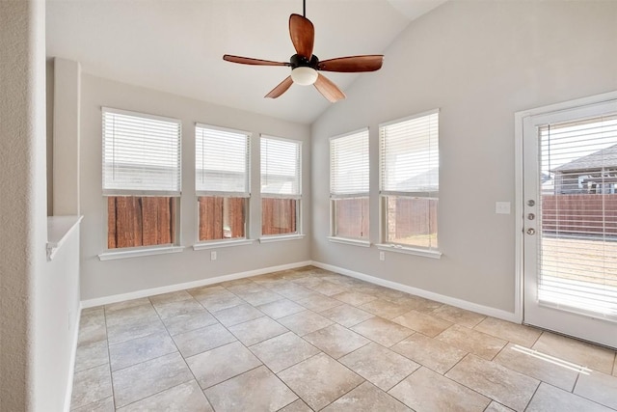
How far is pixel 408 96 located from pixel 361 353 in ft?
10.5

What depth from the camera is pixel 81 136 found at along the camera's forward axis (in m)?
3.31

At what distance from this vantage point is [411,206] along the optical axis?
3.94 meters

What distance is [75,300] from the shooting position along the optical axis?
2676mm

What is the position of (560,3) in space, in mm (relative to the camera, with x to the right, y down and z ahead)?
(2323, -1865, 2604)

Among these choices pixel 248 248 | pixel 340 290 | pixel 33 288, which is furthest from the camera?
pixel 248 248

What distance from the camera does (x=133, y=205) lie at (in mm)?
3742

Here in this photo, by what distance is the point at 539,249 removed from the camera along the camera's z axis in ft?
9.11

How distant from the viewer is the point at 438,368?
85.0 inches

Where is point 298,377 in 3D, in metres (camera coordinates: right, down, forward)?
(-0.07, 1.25, 2.06)

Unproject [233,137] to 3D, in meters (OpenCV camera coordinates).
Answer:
(-1.20, -1.10, 4.53)

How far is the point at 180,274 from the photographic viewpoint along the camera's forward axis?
4023mm

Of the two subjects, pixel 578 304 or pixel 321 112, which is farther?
pixel 321 112

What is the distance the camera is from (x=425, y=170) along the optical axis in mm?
3674

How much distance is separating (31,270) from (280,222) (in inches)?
173

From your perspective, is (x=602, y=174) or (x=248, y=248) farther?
(x=248, y=248)

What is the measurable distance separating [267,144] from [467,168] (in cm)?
311

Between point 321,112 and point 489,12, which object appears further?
point 321,112

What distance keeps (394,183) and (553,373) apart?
2573 mm

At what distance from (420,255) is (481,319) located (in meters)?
0.97

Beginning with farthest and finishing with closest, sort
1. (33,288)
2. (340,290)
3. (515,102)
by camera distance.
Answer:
(340,290) > (515,102) > (33,288)

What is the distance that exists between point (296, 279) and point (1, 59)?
162 inches

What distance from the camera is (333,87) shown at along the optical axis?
2723 mm
